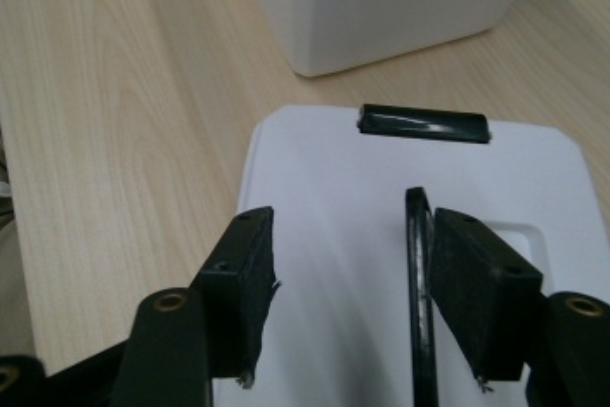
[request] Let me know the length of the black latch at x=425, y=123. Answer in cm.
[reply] 6.9
